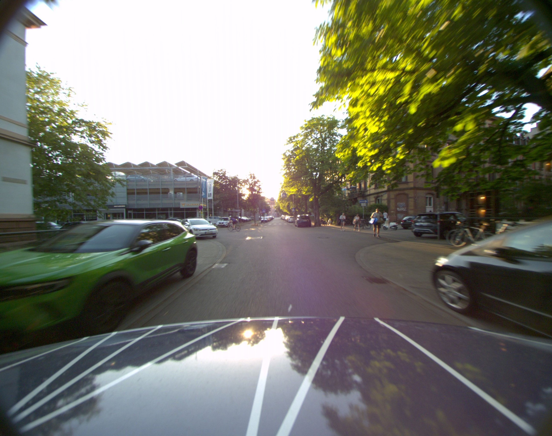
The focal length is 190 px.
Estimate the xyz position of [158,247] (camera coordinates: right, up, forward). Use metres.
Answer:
(-2.45, -0.56, 4.03)

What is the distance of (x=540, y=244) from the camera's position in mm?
2052

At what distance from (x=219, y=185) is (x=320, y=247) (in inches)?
1119

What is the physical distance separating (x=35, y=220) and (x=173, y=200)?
24157mm

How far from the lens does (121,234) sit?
11.4 feet

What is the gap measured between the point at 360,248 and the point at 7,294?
1012cm

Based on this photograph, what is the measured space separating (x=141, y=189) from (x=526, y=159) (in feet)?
159

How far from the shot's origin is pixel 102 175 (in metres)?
15.7

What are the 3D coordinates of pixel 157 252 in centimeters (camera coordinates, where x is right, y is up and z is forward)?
(-238, -64, 386)

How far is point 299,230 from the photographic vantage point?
66.1 ft

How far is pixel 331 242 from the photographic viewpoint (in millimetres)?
11224

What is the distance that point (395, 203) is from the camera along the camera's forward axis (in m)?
25.3

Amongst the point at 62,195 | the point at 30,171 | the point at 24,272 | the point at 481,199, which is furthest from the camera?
the point at 62,195

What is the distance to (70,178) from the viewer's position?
1480 centimetres

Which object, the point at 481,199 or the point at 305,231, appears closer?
the point at 481,199

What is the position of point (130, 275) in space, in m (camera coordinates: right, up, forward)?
(-2.34, -0.88, 3.10)

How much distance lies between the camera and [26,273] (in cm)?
245

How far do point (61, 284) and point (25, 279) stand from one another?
18.2 inches

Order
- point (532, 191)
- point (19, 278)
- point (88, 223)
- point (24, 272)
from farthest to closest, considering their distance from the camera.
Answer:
point (88, 223) > point (532, 191) > point (24, 272) > point (19, 278)

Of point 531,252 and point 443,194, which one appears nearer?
point 531,252

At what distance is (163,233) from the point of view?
14.2 ft

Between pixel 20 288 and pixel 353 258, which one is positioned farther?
pixel 353 258

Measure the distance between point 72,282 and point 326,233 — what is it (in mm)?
14999
